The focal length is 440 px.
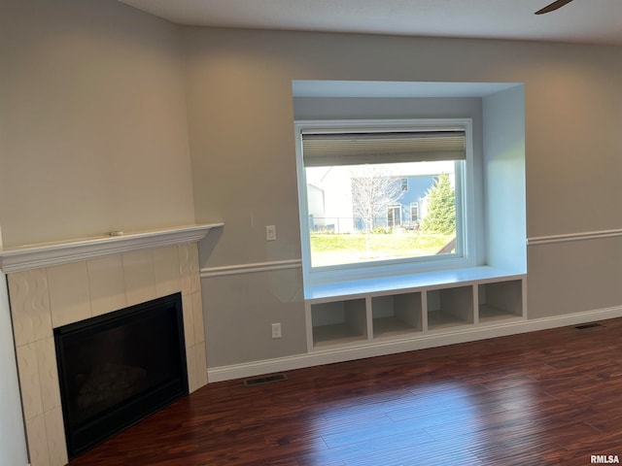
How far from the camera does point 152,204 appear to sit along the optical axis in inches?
116

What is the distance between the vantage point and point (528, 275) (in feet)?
13.4

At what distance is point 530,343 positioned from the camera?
3.84 meters

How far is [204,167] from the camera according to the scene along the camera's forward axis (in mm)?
3227

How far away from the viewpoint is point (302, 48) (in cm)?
334

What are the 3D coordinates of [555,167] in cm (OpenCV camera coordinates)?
(225, -61, 404)

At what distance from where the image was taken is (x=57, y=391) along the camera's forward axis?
92.7 inches

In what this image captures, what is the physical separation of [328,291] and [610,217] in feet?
9.52

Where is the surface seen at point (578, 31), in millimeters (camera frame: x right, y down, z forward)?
(2239, -1686, 3662)

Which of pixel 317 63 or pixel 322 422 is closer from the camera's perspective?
pixel 322 422

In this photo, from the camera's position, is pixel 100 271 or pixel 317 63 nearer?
pixel 100 271

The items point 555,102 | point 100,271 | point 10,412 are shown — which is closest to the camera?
point 10,412

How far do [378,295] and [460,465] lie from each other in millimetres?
1646

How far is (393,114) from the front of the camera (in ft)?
13.8

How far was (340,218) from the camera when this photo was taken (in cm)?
423

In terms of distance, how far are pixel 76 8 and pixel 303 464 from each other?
9.25ft

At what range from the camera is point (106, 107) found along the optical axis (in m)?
2.67

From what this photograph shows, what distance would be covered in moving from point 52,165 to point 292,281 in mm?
1817

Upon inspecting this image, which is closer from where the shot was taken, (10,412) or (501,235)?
(10,412)

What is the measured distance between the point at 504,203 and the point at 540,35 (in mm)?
1496

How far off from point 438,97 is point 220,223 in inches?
101

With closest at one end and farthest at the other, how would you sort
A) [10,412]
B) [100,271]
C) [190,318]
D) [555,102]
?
[10,412] < [100,271] < [190,318] < [555,102]

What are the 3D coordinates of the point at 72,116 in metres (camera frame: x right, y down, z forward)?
(-1.35, -0.66, 2.48)
